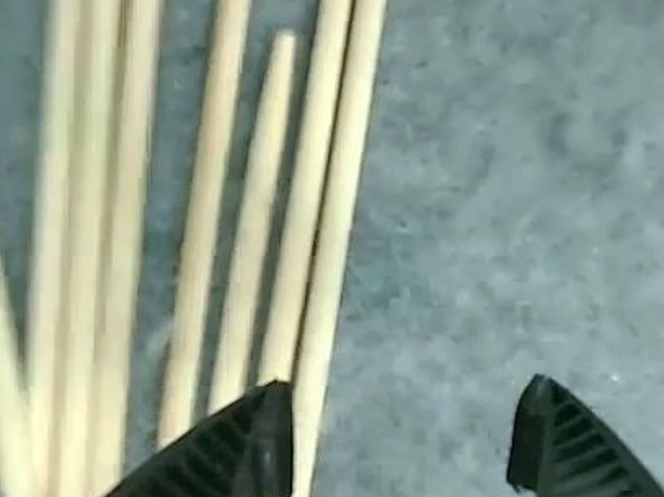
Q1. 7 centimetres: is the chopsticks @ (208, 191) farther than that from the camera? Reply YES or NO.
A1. YES.

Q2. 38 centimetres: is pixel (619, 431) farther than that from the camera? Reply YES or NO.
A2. NO.

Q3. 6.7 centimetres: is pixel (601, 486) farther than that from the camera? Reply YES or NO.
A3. YES.

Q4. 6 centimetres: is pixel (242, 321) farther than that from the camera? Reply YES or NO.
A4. YES.

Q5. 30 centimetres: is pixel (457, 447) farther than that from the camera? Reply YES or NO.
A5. NO.

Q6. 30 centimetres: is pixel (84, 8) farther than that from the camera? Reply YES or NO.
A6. NO.

